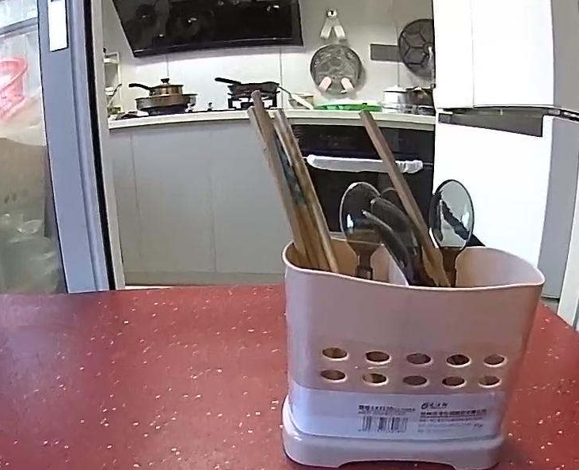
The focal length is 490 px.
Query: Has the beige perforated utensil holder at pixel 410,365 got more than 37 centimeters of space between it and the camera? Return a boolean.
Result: False
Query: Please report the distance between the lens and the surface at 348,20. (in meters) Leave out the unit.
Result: 2.32
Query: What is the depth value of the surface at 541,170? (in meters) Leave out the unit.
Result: 0.66
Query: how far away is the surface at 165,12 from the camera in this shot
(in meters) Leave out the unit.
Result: 2.33
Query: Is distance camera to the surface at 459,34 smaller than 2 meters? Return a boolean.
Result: True
